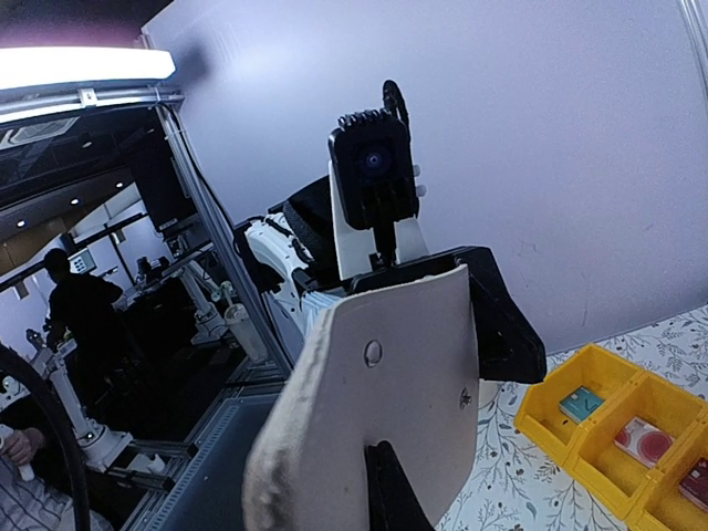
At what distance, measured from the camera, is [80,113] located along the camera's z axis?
1.457 ft

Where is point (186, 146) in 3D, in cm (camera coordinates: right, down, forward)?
(-35.4, -24.4, 70.8)

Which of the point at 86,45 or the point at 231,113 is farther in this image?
the point at 231,113

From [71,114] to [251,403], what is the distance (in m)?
0.77

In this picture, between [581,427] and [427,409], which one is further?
[581,427]

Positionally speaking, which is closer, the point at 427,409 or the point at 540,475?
the point at 427,409

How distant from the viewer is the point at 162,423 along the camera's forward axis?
238.5 cm

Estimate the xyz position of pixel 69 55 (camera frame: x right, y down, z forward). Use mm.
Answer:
(-400, -290, 363)

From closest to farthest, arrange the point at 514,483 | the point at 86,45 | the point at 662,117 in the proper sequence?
1. the point at 514,483
2. the point at 86,45
3. the point at 662,117

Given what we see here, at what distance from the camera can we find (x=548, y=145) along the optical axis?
1.861 ft

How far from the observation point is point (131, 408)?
274.2 centimetres

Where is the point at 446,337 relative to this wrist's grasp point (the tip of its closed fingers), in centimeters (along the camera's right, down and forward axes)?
(3.0, -2.6, 3.4)

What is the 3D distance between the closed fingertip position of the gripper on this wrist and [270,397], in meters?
0.88

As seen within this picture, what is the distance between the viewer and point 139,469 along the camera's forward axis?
28.92 inches

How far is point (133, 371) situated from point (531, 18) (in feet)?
12.15

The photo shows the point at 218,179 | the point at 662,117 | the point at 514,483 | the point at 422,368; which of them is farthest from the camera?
the point at 218,179

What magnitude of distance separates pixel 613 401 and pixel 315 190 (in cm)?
45.8

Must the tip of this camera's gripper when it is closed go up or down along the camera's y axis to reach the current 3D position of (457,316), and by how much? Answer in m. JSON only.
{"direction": "up", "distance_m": 0.032}

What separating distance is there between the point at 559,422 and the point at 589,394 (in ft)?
0.22

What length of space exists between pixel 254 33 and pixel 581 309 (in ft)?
2.72

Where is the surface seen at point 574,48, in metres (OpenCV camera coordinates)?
(0.368, -0.362, 0.487)

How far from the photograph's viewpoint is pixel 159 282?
11.465ft

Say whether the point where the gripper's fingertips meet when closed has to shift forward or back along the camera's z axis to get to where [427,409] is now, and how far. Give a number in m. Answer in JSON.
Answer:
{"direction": "forward", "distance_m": 0.021}

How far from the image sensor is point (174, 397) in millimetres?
2692

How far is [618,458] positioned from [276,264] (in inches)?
20.89

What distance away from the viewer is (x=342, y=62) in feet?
1.95

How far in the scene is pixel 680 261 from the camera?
0.57 m
